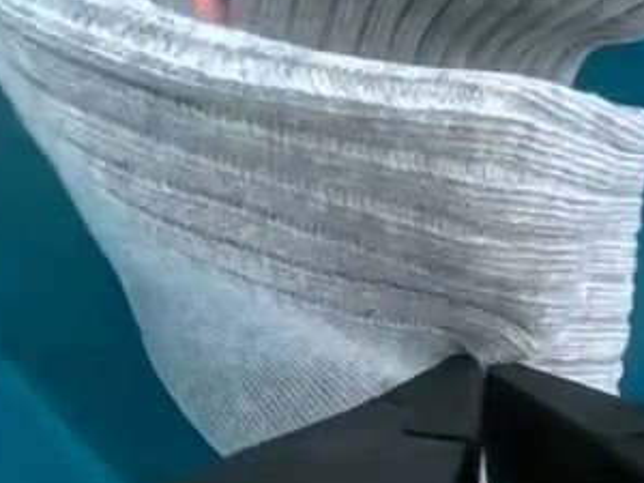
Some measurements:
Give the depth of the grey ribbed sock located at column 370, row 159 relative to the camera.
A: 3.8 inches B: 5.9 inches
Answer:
A
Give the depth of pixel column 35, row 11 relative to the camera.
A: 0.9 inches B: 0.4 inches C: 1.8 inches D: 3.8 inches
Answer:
D
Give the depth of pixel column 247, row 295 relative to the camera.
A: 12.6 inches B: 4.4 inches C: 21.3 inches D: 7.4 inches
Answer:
B
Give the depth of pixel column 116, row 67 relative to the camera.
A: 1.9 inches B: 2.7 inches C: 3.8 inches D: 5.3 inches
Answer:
C
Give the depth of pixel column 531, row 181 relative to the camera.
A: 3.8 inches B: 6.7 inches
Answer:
A
